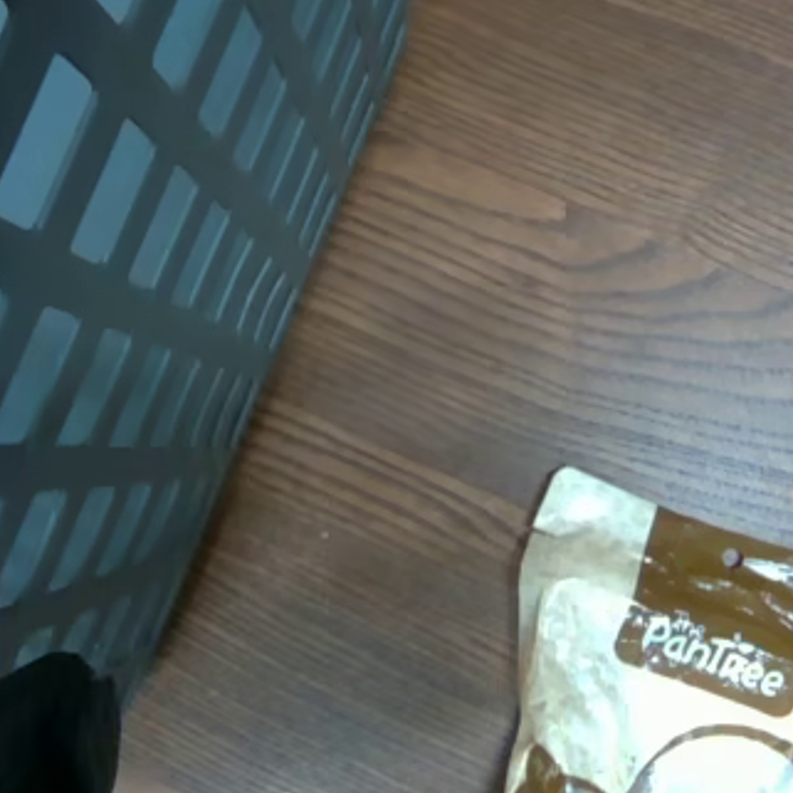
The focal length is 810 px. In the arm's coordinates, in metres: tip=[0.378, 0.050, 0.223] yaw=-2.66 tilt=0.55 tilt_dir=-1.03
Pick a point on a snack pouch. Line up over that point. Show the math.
Snack pouch: at (725, 655)
Where the gripper would land: (507, 559)
Error right in the image ≈ 0.082 m
Error up in the image ≈ -0.034 m
Image right, in the arm's axes = (cos(yaw), sin(yaw)) = (cos(-2.66), sin(-2.66)) = (-0.886, -0.463)
Image up, in the arm's axes = (-sin(yaw), cos(yaw)) = (0.463, -0.886)
Move = error right × image right + error up × image up = 0.082 × (-0.886, -0.463) + (-0.034) × (0.463, -0.886) = (-0.088, -0.008) m
Goal = tip + move = (0.378, 0.050) + (-0.088, -0.008) = (0.290, 0.042) m
Distance to move = √((-0.088)² + (-0.008)²) = 0.088 m
Lined up before the move (within 0.02 m)? 0.088 ≥ 0.02, so no
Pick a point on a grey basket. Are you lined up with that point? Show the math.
Grey basket: at (28, 156)
Where the gripper would land: (507, 559)
Error right in the image ≈ -0.072 m
Error up in the image ≈ 0.076 m
Image right, in the arm's axes = (cos(yaw), sin(yaw)) = (cos(-2.66), sin(-2.66)) = (-0.886, -0.463)
Image up, in the arm's axes = (-sin(yaw), cos(yaw)) = (0.463, -0.886)
Move = error right × image right + error up × image up = -0.072 × (-0.886, -0.463) + 0.076 × (0.463, -0.886) = (0.099, -0.034) m
Goal = tip + move = (0.378, 0.050) + (0.099, -0.034) = (0.477, 0.016) m
Distance to move = √(0.099² + (-0.034)²) = 0.105 m
Lined up (within 0.02 m)? 0.105 ≥ 0.02, so no
